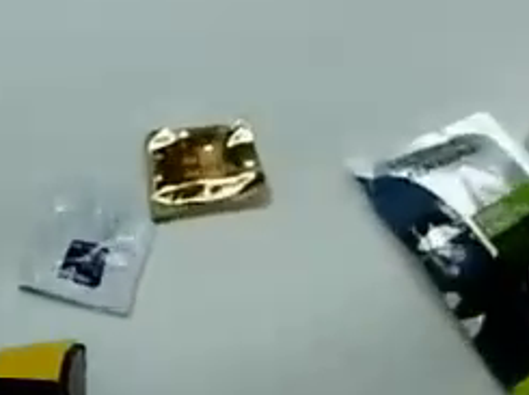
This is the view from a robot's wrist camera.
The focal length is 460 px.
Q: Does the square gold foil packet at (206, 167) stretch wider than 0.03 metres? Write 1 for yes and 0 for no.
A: 1
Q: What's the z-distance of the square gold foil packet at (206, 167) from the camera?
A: 25.2 centimetres from the camera.
